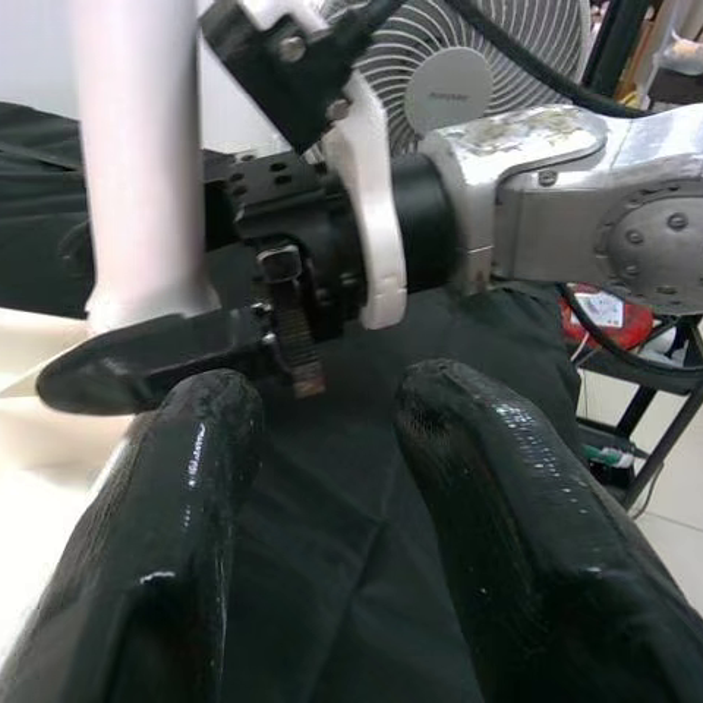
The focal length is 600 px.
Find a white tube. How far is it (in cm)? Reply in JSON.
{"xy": [135, 47], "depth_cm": 16.6}
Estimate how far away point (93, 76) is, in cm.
17.2
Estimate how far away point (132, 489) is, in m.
0.07
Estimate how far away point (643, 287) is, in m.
0.18
